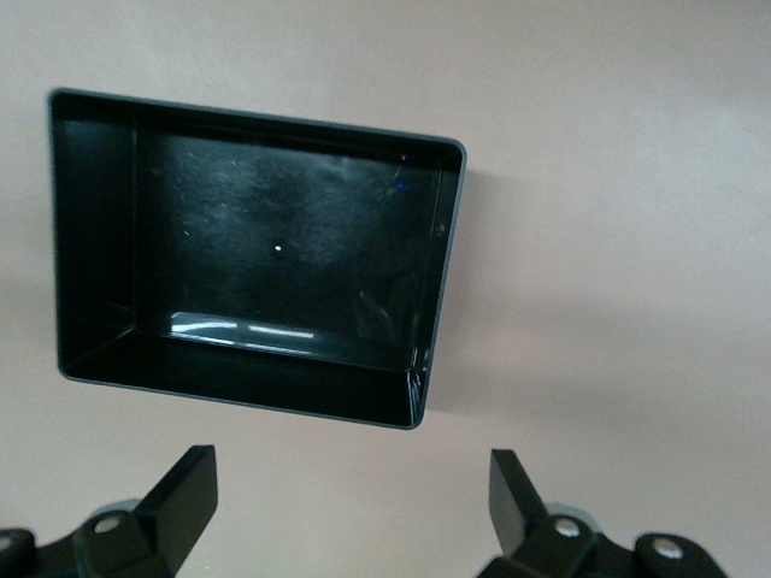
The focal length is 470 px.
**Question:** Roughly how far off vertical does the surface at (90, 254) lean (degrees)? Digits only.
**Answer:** 3

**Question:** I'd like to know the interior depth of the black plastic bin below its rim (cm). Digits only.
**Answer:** 9

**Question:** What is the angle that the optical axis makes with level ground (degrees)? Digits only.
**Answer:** 77

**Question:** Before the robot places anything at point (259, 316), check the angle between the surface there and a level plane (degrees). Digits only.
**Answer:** 1

